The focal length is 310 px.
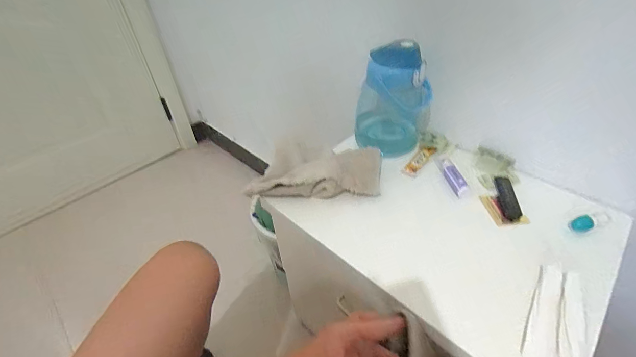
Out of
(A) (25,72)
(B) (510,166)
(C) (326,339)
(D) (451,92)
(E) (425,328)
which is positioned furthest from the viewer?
(A) (25,72)

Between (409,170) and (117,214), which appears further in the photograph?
(117,214)

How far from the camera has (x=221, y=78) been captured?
1311 millimetres

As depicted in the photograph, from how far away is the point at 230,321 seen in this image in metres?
0.86

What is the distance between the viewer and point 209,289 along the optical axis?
1.480 ft

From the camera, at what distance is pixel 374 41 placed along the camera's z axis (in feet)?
1.68

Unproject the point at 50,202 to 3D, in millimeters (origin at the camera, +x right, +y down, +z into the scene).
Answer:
(-1005, 91, 1160)

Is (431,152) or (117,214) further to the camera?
(117,214)

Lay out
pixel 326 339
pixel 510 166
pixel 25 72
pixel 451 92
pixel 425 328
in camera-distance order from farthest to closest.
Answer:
pixel 25 72 > pixel 451 92 > pixel 510 166 > pixel 425 328 > pixel 326 339

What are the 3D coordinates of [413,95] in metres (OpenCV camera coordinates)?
(0.166, -0.144, 0.534)

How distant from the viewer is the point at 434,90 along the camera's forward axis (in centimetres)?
60.4

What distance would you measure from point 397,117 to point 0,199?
1.40 meters

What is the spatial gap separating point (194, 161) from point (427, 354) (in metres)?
1.25

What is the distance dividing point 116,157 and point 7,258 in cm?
54.7

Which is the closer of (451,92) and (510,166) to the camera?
(510,166)

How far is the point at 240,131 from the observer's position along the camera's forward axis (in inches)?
61.82

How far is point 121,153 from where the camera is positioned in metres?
1.45

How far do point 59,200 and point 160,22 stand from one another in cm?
79.6

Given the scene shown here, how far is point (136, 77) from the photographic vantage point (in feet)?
3.97

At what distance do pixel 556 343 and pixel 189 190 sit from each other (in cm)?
130.6

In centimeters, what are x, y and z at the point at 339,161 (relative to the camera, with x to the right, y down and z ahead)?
(3.5, -2.8, 51.3)

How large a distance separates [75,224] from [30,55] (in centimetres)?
60.7

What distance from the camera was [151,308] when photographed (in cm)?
42.5
